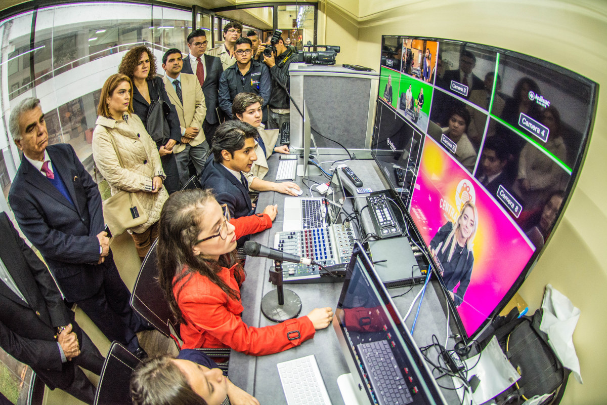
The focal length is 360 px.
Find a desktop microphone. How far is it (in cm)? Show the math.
Location: (273, 253)
Opposite edges: (243, 246), (315, 264)
Size in the image = sqrt((315 - 243)**2 + (264 - 246)**2) = 74 px
True size ~ 23.0 cm
Distance = focal length * true size / size in the image = 360 * 23.0 / 74 = 111.9 cm
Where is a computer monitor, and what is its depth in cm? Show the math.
Location: (481, 162)
Opposite edges: (474, 45), (481, 329)
Size in the image = sqrt((481 - 474)**2 + (329 - 45)**2) = 284 px
True size ~ 78.7 cm
Distance = focal length * true size / size in the image = 360 * 78.7 / 284 = 99.8 cm
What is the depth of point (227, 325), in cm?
111.3
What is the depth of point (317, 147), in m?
2.302
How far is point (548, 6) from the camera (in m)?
1.000
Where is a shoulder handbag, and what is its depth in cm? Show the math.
Location: (122, 207)
Opposite edges: (113, 135), (124, 232)
Size in the image = sqrt((124 - 113)**2 + (232 - 135)**2) = 98 px
True size ~ 55.0 cm
Distance = focal length * true size / size in the image = 360 * 55.0 / 98 = 202.0 cm
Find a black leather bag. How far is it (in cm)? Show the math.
Location: (158, 118)
Opposite edges: (155, 78), (159, 148)
Size in the image = sqrt((159 - 155)**2 + (148 - 78)**2) = 70 px
True size ~ 47.3 cm
Distance = focal length * true size / size in the image = 360 * 47.3 / 70 = 243.3 cm
